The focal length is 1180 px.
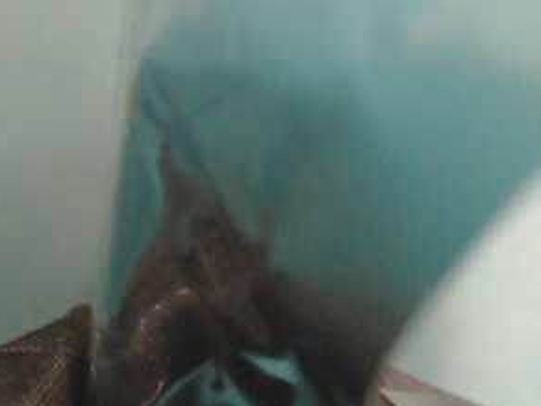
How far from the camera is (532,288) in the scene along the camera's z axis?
15.5cm

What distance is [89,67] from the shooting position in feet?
0.524

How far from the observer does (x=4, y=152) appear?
5.96 inches

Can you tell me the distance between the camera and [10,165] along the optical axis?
0.494 feet

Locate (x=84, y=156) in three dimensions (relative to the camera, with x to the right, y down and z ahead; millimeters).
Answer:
(-24, -6, 153)

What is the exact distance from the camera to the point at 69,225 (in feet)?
0.484

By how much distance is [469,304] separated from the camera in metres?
0.152

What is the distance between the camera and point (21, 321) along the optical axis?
0.140 metres

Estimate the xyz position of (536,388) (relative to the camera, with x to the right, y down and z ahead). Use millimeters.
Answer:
(33, 23, 148)

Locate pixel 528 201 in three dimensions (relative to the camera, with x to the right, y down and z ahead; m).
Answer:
(0.035, 0.000, 0.161)

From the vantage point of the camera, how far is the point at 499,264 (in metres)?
0.156

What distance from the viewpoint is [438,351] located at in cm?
14.9
